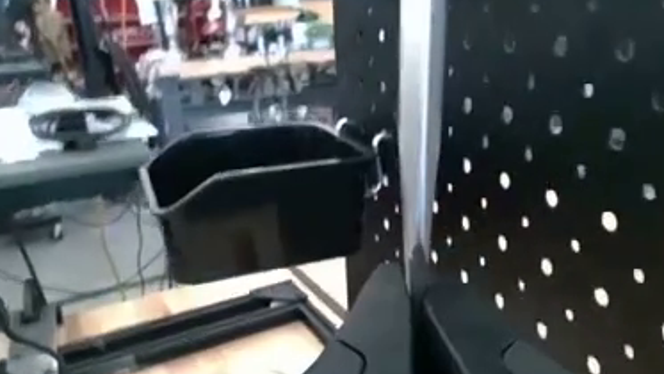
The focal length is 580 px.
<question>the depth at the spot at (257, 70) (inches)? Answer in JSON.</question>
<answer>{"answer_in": 104.4}</answer>
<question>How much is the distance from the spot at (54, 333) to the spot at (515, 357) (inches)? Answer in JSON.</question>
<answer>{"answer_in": 29.5}</answer>
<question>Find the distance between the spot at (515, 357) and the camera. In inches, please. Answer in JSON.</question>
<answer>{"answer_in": 2.7}</answer>
